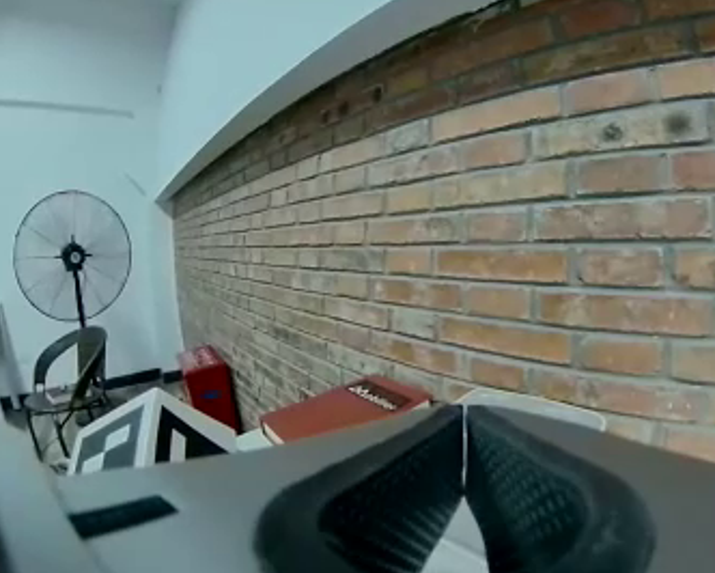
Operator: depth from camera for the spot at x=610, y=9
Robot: 0.235 m
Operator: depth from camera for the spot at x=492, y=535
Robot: 0.088 m
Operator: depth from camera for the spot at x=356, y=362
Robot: 0.750 m
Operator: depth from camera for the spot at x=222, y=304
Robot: 1.508 m
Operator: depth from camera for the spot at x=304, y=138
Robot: 0.822 m
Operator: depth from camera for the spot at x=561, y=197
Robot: 0.349 m
